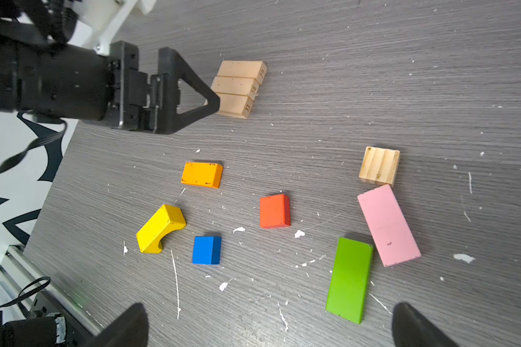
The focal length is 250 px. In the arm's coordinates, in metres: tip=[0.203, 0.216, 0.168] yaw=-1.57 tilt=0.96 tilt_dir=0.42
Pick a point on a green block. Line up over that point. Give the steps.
Green block: pixel (352, 260)
Spot straight below the gripper: (355, 292)
Offset right in the image: about 0.001 m
Offset up in the image: about 0.023 m
Image right, in the arm's axes = (cos(yaw), sin(yaw)) = (cos(-1.57), sin(-1.57)) = (0.001, -1.000)
Image up, in the arm's axes = (-sin(yaw), cos(yaw)) = (1.000, 0.001)
Move = offset right * image right + offset up * image up = 0.001 * (0.001, -1.000) + 0.023 * (1.000, 0.001) = (0.023, -0.001) m
New position = tip + move = (0.203, 0.216) + (0.023, -0.001) = (0.226, 0.215) m
Distance to move = sqrt(0.023^2 + (-0.001)^2) = 0.023 m
Already lined up (within 0.02 m)? 0.023 >= 0.02, so no
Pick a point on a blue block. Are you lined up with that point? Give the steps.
Blue block: pixel (207, 245)
Spot straight below the gripper: (355, 292)
Offset right in the image: about -0.160 m
Offset up in the image: about 0.044 m
Image right, in the arm's axes = (cos(yaw), sin(yaw)) = (cos(-1.57), sin(-1.57)) = (0.001, -1.000)
Image up, in the arm's axes = (-sin(yaw), cos(yaw)) = (1.000, 0.001)
Move = offset right * image right + offset up * image up = -0.160 * (0.001, -1.000) + 0.044 * (1.000, 0.001) = (0.044, 0.160) m
New position = tip + move = (0.203, 0.216) + (0.044, 0.160) = (0.247, 0.376) m
Distance to move = sqrt(0.044^2 + 0.160^2) = 0.166 m
Lined up (within 0.02 m)? 0.166 >= 0.02, so no
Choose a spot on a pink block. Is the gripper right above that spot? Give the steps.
Pink block: pixel (390, 231)
Spot straight below the gripper: (355, 292)
Offset right in the image: about 0.034 m
Offset up in the image: about 0.044 m
Image right, in the arm's axes = (cos(yaw), sin(yaw)) = (cos(-1.57), sin(-1.57)) = (0.001, -1.000)
Image up, in the arm's axes = (-sin(yaw), cos(yaw)) = (1.000, 0.001)
Move = offset right * image right + offset up * image up = 0.034 * (0.001, -1.000) + 0.044 * (1.000, 0.001) = (0.044, -0.034) m
New position = tip + move = (0.203, 0.216) + (0.044, -0.034) = (0.247, 0.182) m
Distance to move = sqrt(0.044^2 + (-0.034)^2) = 0.056 m
Lined up (within 0.02 m)? 0.056 >= 0.02, so no
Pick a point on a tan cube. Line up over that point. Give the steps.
Tan cube: pixel (380, 163)
Spot straight below the gripper: (355, 292)
Offset right in the image: about 0.035 m
Offset up in the image: about 0.100 m
Image right, in the arm's axes = (cos(yaw), sin(yaw)) = (cos(-1.57), sin(-1.57)) = (0.001, -1.000)
Image up, in the arm's axes = (-sin(yaw), cos(yaw)) = (1.000, 0.001)
Move = offset right * image right + offset up * image up = 0.035 * (0.001, -1.000) + 0.100 * (1.000, 0.001) = (0.100, -0.035) m
New position = tip + move = (0.203, 0.216) + (0.100, -0.035) = (0.303, 0.181) m
Distance to move = sqrt(0.100^2 + (-0.035)^2) = 0.106 m
Already lined up (within 0.02 m)? 0.106 >= 0.02, so no
